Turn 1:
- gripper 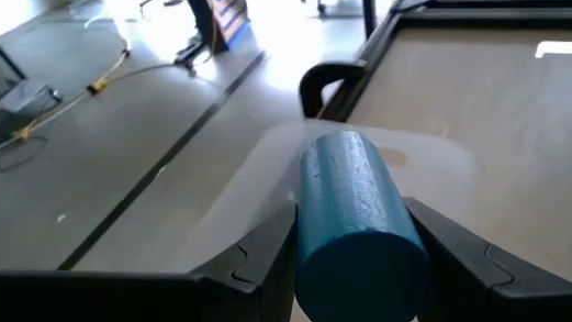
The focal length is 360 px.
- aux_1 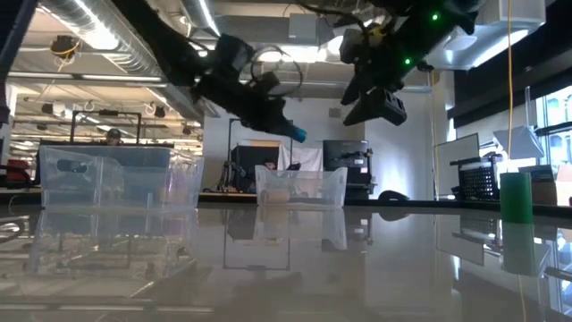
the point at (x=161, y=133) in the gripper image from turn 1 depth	204.7 cm
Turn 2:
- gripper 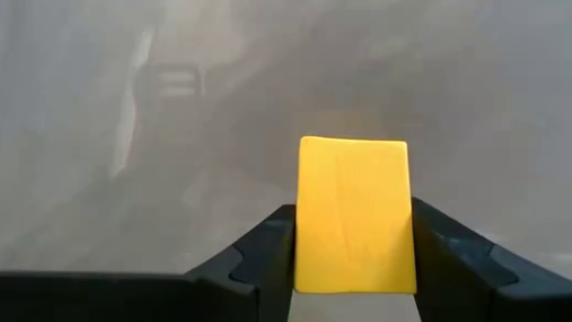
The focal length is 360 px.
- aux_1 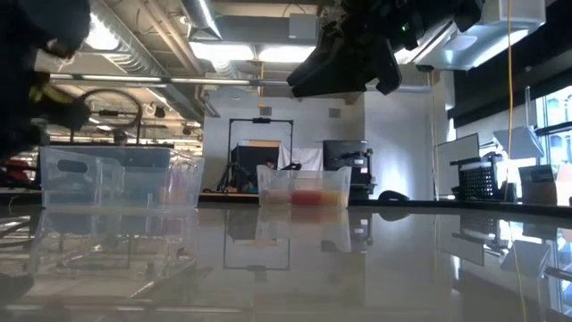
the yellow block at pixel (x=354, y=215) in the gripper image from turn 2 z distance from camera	8.8 cm
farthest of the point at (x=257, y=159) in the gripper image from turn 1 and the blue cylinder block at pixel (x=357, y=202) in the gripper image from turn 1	the point at (x=257, y=159) in the gripper image from turn 1
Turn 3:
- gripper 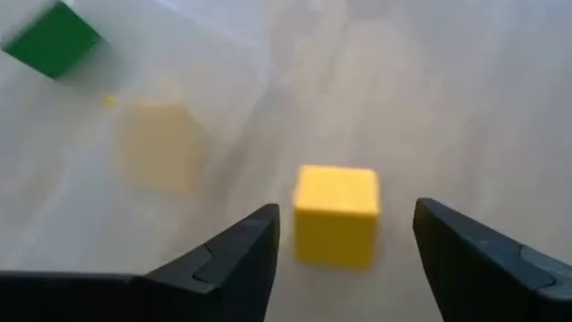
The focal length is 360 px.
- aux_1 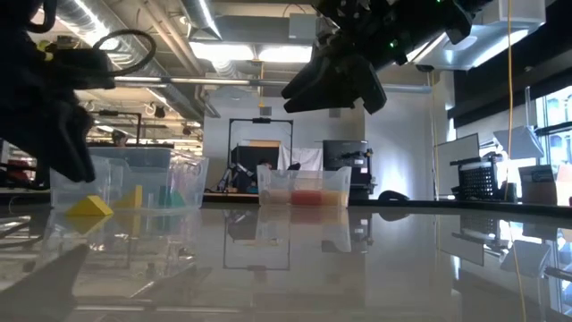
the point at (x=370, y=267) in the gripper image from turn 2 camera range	8.5 cm
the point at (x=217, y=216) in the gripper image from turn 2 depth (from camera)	12.5 cm
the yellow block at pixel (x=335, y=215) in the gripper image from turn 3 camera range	12.0 cm
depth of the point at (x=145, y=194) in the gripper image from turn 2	12.0 cm
